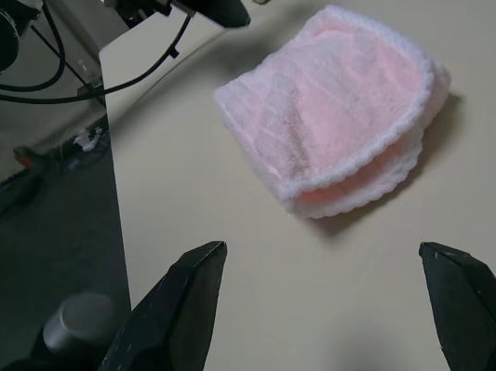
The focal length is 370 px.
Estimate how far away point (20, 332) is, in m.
1.466
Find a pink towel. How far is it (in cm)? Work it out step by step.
Position in the image: (328, 120)
Edge pixels: (259, 174), (421, 50)
Size in the image = √((421 - 259)² + (174 - 50)²) = 204 px
Actual size ≈ 12.6 cm
Distance from the camera = focal length · actual size / size in the image = 370 · 12.6 / 204 = 22.9 cm
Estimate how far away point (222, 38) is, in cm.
46.4
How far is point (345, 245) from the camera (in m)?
0.206
